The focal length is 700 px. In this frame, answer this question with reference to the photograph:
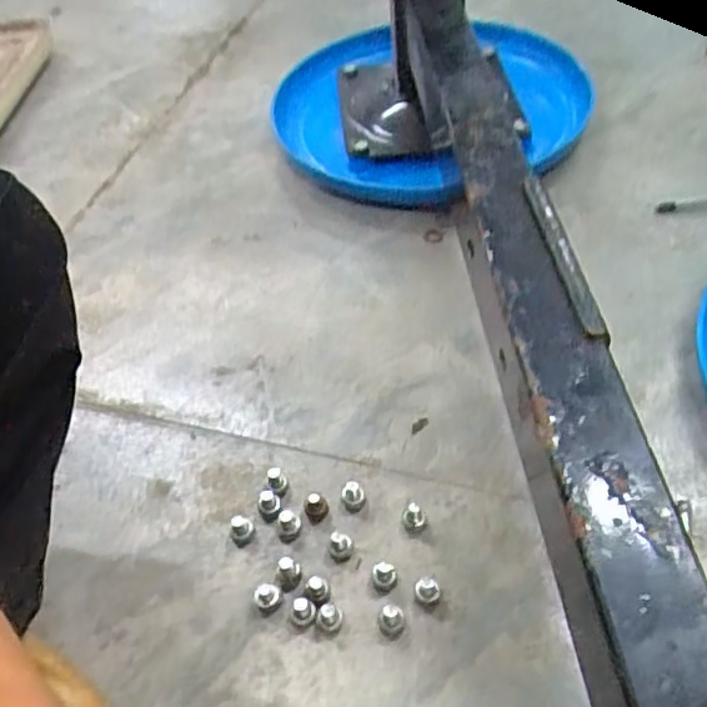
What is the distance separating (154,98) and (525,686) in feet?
2.271

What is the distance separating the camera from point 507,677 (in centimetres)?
35.8

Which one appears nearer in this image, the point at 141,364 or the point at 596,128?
the point at 141,364

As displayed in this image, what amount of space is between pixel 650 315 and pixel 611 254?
0.067 meters

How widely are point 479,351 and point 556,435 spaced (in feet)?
0.714

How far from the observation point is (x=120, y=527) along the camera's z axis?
42.7cm

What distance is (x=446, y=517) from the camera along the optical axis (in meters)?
0.415

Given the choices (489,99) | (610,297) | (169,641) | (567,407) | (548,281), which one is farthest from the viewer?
(610,297)

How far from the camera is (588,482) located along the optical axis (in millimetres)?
272

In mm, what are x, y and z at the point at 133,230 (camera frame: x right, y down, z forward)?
(-192, -107, 611)

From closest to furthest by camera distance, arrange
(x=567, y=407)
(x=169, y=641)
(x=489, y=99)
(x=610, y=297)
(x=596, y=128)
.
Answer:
(x=567, y=407) < (x=169, y=641) < (x=489, y=99) < (x=610, y=297) < (x=596, y=128)

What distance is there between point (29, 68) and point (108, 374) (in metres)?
0.508

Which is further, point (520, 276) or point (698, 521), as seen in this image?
point (698, 521)

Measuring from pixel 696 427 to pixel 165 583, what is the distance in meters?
0.336

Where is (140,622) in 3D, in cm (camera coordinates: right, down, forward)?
(-11.7, 14.8, 38.6)

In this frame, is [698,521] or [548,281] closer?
[548,281]

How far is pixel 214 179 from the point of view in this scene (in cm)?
65.5

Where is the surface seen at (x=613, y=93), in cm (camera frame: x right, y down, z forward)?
(25.8, -25.8, 69.7)

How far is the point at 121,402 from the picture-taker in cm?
49.2

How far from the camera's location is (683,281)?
521 mm

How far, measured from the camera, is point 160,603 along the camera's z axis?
39.1 centimetres

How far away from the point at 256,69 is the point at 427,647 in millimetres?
620

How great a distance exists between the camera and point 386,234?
58.9cm
